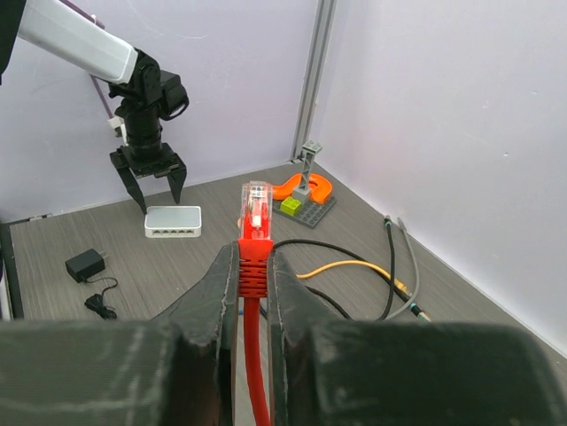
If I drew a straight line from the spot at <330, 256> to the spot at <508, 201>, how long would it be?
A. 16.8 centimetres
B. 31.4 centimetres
B
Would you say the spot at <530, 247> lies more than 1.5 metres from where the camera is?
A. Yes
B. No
B
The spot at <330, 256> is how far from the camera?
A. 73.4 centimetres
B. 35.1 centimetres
A
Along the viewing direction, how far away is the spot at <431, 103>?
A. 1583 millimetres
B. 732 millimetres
B
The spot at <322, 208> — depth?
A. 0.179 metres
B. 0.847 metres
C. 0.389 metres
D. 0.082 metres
B
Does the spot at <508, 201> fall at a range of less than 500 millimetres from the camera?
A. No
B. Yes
A
